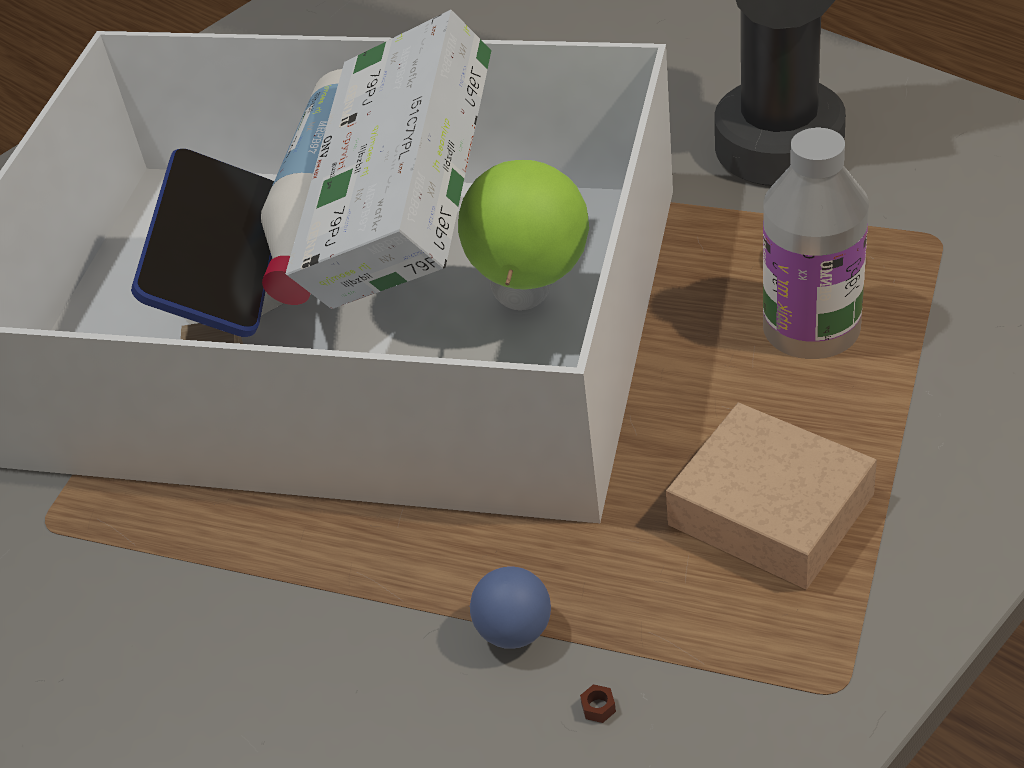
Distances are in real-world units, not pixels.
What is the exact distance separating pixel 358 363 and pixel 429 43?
22.1cm

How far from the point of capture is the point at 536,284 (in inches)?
37.06

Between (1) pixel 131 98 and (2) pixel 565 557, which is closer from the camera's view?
(2) pixel 565 557

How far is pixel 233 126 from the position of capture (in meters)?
1.119

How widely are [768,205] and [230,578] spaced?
37.6 cm

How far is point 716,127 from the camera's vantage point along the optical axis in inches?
42.55

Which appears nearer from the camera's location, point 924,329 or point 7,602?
point 7,602

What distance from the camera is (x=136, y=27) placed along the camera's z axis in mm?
2587

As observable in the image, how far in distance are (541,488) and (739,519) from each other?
0.369ft

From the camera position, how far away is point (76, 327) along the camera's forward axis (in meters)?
1.047

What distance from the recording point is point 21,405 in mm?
915

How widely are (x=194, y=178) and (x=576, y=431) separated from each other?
0.333 metres

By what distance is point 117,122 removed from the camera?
43.99 inches

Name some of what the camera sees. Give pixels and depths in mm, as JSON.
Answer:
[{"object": "box", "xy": [391, 163], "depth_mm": 887}, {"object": "bottle", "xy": [814, 250], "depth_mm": 892}]

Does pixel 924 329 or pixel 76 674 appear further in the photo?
pixel 924 329

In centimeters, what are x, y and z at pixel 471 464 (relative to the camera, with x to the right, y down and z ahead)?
(-2.3, 4.5, 86.8)

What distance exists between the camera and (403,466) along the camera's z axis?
88.1cm

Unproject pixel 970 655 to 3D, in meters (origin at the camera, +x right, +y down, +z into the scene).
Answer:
(0.234, 0.139, 0.794)
